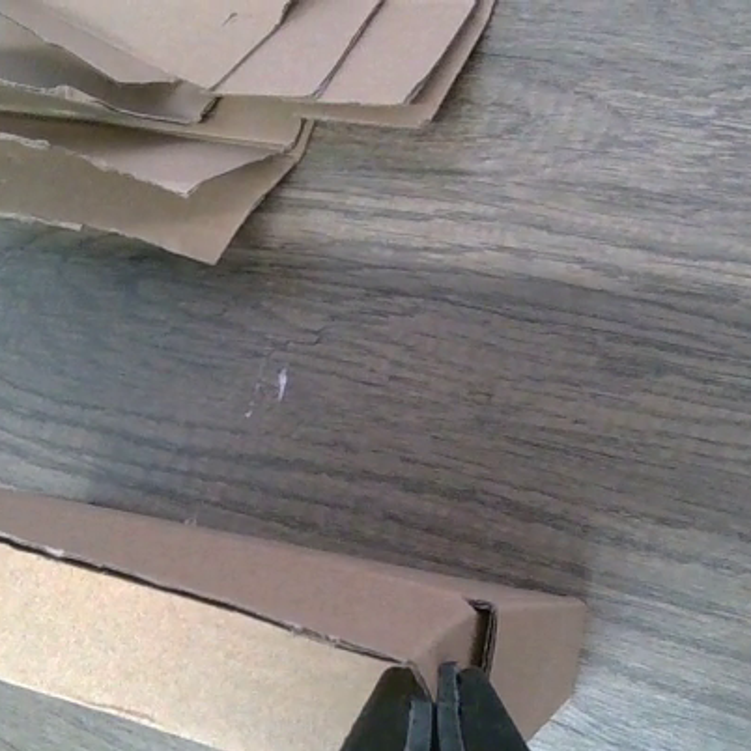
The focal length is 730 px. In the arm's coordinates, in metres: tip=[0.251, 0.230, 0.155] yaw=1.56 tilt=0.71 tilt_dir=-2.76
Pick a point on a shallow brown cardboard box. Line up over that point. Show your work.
Shallow brown cardboard box: pixel (243, 645)
Spot straight below the gripper: (551, 660)
Error right in the image ≈ -0.029 m
Error up in the image ≈ 0.008 m
Image right, in the arm's axes = (cos(yaw), sin(yaw)) = (cos(1.56), sin(1.56)) = (0.011, 1.000)
Image up, in the arm's axes = (-sin(yaw), cos(yaw)) = (-1.000, 0.011)
Move = error right * image right + error up * image up = -0.029 * (0.011, 1.000) + 0.008 * (-1.000, 0.011) = (-0.008, -0.029) m
Target = tip + move = (0.251, 0.230) + (-0.008, -0.029) = (0.243, 0.201) m
Length of the move = sqrt((-0.008)^2 + (-0.029)^2) = 0.030 m
Lined up before moving (within 0.02 m)? 0.030 >= 0.02, so no
